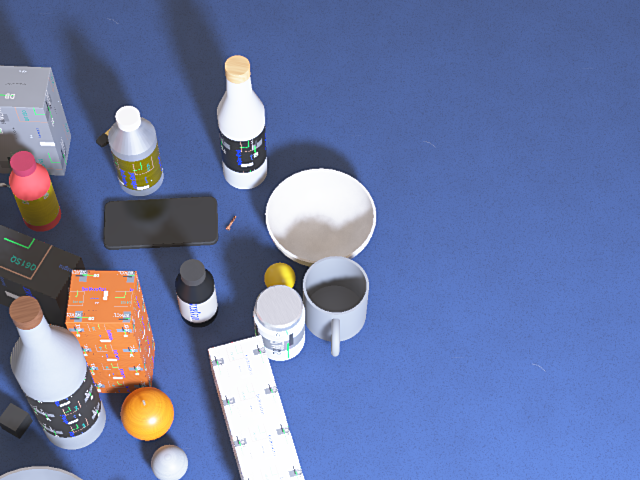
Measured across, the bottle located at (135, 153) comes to 0.2 ft.
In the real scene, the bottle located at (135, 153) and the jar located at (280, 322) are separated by 1.0 ft, point to point.
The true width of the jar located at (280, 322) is 0.2 ft.
